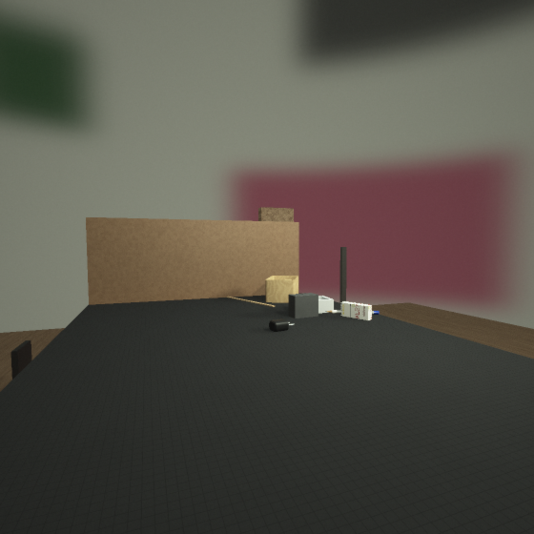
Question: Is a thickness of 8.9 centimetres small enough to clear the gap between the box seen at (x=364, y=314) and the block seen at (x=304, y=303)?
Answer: No

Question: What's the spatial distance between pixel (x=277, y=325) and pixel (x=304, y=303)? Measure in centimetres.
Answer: 17.6

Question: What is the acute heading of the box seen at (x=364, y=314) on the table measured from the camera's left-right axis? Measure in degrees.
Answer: 46

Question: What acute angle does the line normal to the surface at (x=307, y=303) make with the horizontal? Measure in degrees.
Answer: 0

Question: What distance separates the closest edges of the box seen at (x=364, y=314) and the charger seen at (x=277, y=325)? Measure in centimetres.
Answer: 20.0

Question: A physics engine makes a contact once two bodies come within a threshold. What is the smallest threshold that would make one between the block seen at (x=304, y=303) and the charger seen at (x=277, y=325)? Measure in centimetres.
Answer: 10.1

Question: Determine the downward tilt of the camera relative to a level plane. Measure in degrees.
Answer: 3

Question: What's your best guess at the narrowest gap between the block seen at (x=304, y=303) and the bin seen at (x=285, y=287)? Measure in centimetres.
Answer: 19.0

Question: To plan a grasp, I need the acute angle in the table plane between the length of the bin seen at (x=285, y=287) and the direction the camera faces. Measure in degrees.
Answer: 9

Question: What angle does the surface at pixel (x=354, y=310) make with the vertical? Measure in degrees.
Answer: 0

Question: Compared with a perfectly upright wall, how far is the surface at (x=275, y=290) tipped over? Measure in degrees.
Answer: 0

